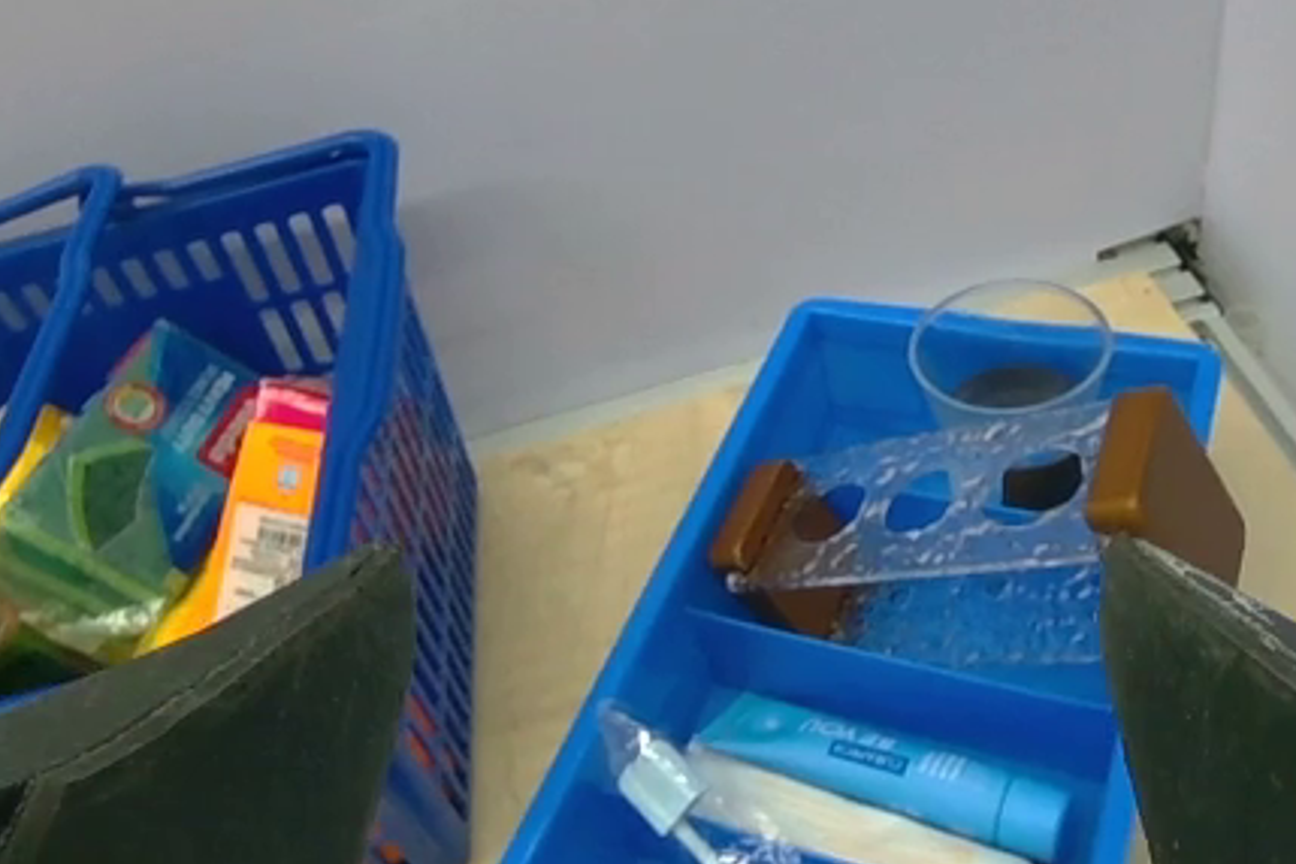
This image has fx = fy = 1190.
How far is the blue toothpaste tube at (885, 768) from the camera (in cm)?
48.2
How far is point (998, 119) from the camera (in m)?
0.638
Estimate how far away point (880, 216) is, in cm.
66.3
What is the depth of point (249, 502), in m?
0.460
